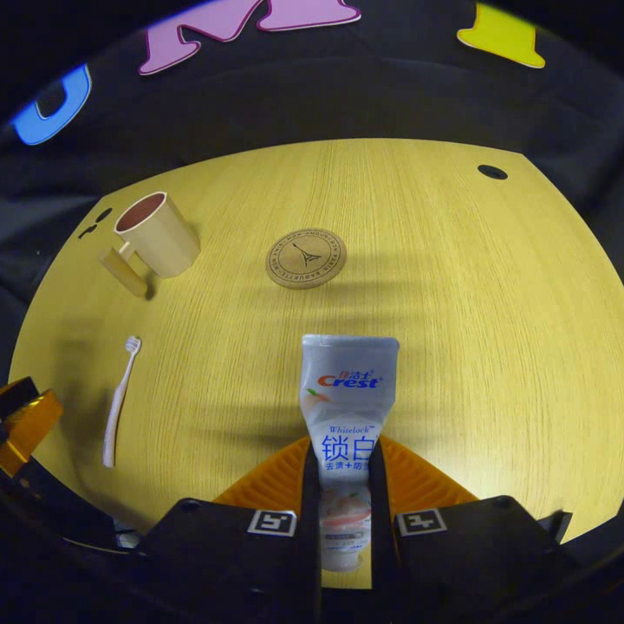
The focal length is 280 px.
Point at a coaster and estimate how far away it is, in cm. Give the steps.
Pixel: (306, 258)
Edge pixels: (267, 259), (346, 259)
Size in pixels = 346 − 267 = 79 px
Physical size ≈ 9.0 cm
Depth = focal length × physical size ÷ size in pixels = 280 × 9.0 ÷ 79 = 31.9 cm
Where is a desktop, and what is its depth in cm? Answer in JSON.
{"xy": [479, 347], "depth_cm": 23.7}
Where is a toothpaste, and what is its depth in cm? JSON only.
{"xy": [347, 390], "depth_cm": 13.1}
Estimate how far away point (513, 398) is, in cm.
21.0
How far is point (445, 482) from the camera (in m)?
0.09
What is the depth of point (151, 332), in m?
0.28
